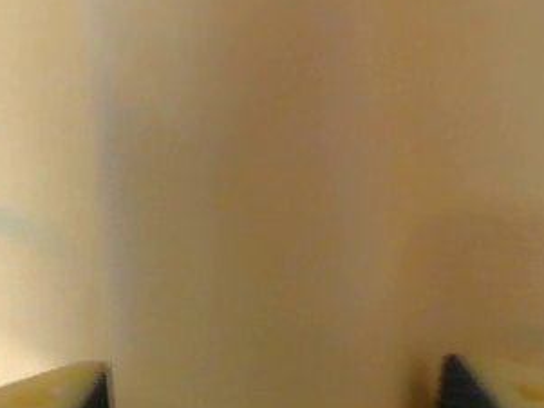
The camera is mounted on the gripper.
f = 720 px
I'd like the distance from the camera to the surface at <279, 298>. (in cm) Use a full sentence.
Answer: The surface at <279, 298> sits 8.4 centimetres from the camera.
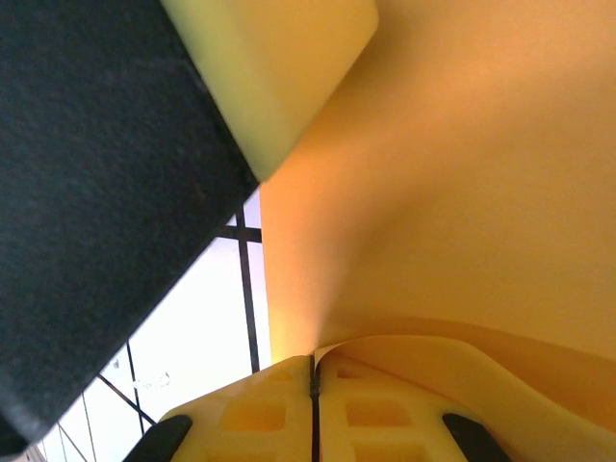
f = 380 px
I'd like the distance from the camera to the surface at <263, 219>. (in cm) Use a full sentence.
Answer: The surface at <263, 219> sits 10.0 centimetres from the camera.
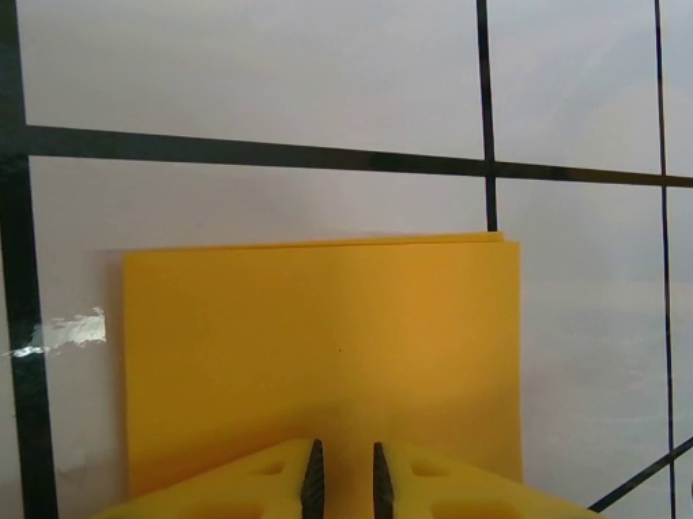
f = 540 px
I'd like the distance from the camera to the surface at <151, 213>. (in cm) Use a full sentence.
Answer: The surface at <151, 213> sits 8.1 centimetres from the camera.
